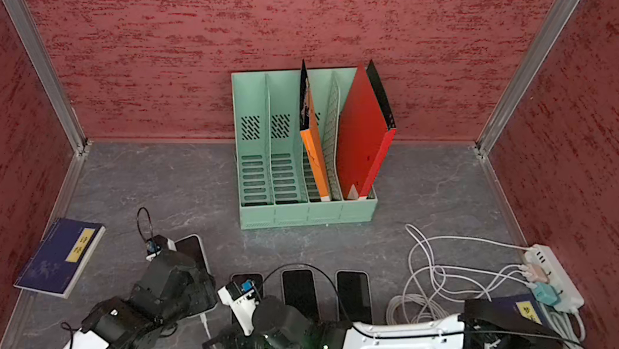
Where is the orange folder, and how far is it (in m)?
(308, 128), 0.829 m
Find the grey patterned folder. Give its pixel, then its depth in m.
(333, 96), 1.049 m
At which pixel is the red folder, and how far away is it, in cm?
(363, 152), 91.4 cm
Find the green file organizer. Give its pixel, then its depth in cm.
(278, 188), 112.8 cm
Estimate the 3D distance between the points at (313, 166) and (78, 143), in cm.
74.0
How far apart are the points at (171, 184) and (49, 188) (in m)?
0.317
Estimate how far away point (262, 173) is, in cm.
116.3
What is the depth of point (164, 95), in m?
1.142
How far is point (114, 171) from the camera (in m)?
1.167
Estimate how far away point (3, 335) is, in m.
0.926
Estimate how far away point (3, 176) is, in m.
0.915
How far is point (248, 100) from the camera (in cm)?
105.5
